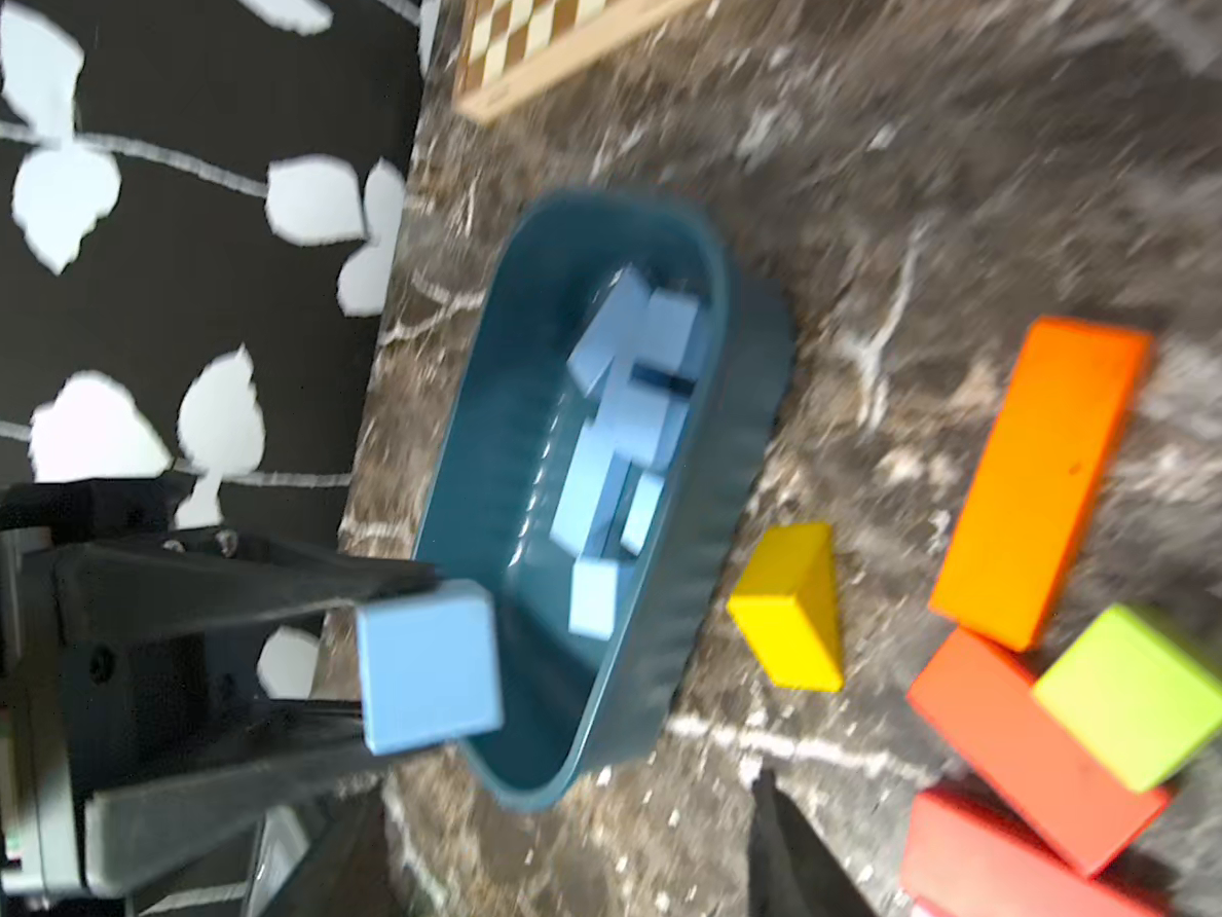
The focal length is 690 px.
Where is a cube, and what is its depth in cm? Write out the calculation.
Position in the image: (1138, 695)
Edges: (1086, 749), (1186, 646)
Apparent size = √((1186 − 1086)² + (749 − 646)²) = 144 px
Actual size ≈ 3.3 cm
Depth = focal length × actual size ÷ apparent size = 690 × 3.3 ÷ 144 = 15.8 cm
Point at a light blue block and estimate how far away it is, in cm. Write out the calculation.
Position in the image: (433, 695)
Edges: (359, 673), (498, 659)
Apparent size = √((498 − 359)² + (673 − 659)²) = 140 px
Actual size ≈ 3.2 cm
Depth = focal length × actual size ÷ apparent size = 690 × 3.2 ÷ 140 = 15.8 cm
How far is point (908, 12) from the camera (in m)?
0.274
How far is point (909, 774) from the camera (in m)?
0.234
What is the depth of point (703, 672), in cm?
30.5
